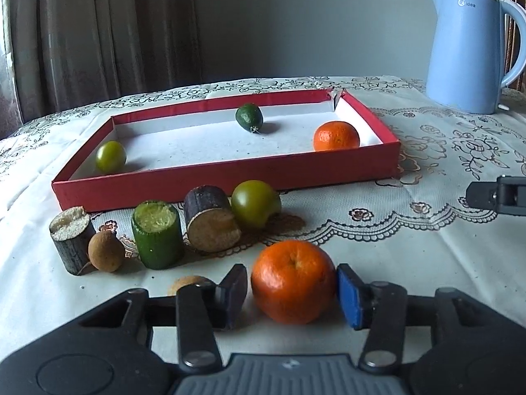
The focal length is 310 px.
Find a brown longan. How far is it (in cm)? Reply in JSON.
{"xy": [105, 251], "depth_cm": 16.7}
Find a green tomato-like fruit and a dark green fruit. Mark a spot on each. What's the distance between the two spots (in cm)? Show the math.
Green tomato-like fruit: at (254, 203), depth: about 19.9 cm
Dark green fruit: at (249, 117), depth: about 34.7 cm
Difference across the image: about 9.8 cm
Depth difference = 34.7 - 19.9 = 14.8 cm
Total distance = sqrt(difference across the image^2 + depth difference^2) = sqrt(9.8^2 + 14.8^2) = 17.8 cm
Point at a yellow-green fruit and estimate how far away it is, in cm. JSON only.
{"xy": [110, 156], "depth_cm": 26.8}
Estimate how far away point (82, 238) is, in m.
0.168
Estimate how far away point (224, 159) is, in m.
0.303
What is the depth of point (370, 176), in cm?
26.2
